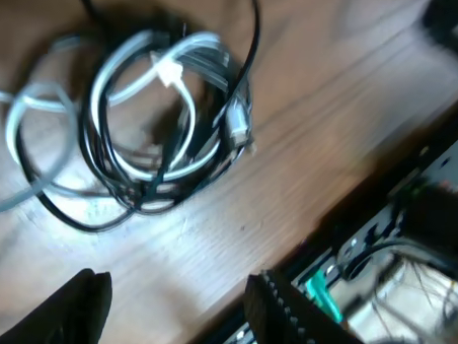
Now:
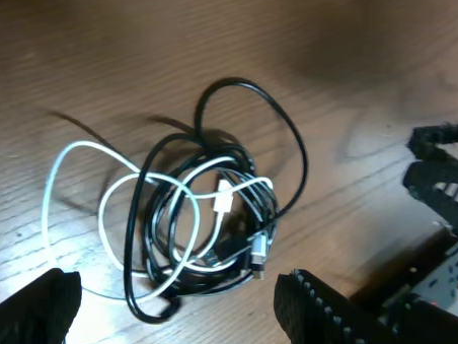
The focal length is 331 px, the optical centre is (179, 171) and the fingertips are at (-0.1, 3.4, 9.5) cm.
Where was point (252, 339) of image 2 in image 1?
[249, 249]
